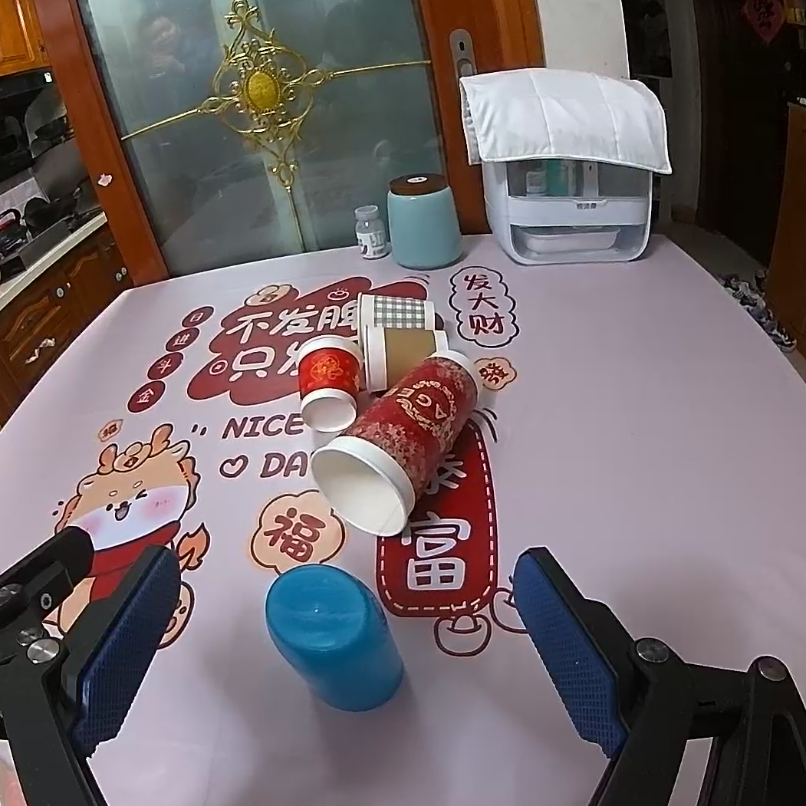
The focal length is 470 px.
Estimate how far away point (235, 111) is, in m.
0.71
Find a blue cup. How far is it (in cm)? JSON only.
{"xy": [327, 626], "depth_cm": 22.4}
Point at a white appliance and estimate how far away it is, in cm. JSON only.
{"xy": [575, 127], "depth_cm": 48.7}
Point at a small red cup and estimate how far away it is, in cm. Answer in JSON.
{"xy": [327, 363], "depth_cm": 46.3}
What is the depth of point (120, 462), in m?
0.51
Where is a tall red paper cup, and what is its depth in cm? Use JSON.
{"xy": [379, 445], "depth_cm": 33.6}
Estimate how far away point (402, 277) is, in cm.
70.7
